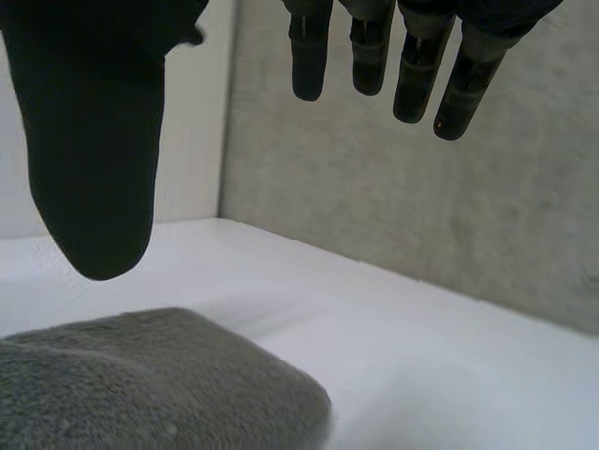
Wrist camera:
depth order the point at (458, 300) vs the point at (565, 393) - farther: point at (458, 300)
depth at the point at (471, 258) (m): 0.603
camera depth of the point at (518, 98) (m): 0.541
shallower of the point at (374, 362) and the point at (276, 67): point at (374, 362)
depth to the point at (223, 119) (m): 0.919
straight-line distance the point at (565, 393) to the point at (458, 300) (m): 0.218
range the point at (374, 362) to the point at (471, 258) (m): 0.314
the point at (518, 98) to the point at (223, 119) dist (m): 0.640
